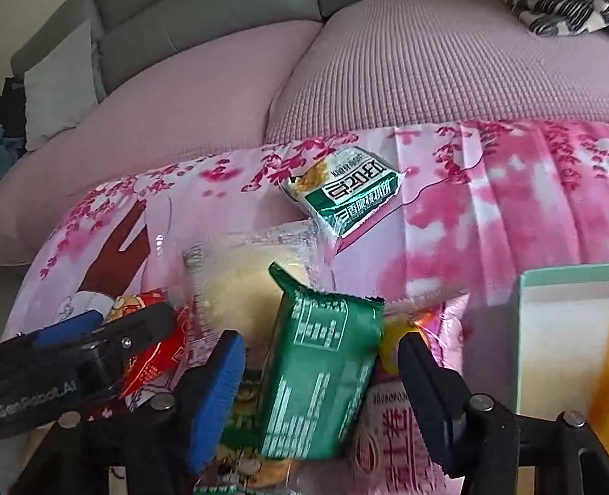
green foil snack packet pixel	(320, 371)
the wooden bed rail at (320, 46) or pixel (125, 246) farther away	Not visible.
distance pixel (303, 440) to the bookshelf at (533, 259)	Not in frame.
